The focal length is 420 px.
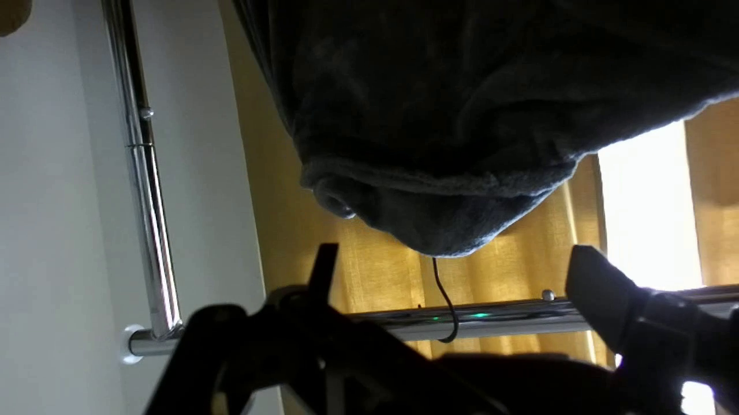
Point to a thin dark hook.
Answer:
[447, 299]

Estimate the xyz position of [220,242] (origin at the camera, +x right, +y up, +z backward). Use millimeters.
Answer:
(-450, -100, -1255)

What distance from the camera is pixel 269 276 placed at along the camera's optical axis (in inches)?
44.50

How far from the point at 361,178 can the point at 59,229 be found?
1.436 meters

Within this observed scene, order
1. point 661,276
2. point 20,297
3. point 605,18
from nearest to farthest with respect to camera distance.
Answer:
point 605,18 < point 661,276 < point 20,297

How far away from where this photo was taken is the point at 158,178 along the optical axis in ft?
1.259

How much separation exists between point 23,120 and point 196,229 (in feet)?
2.043

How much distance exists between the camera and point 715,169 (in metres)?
0.925

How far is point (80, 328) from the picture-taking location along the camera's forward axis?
4.346 feet

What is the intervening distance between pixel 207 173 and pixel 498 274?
0.877m

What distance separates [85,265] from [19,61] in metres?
0.658

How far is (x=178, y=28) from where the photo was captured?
4.254ft

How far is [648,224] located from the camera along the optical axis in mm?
965

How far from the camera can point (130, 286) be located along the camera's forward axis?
136.5 centimetres

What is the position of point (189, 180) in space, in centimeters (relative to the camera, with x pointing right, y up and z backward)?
(-55.5, 8.7, -128.7)

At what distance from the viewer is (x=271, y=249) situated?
1.128 meters

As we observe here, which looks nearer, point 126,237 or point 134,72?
point 134,72

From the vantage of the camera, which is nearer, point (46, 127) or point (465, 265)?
point (465, 265)
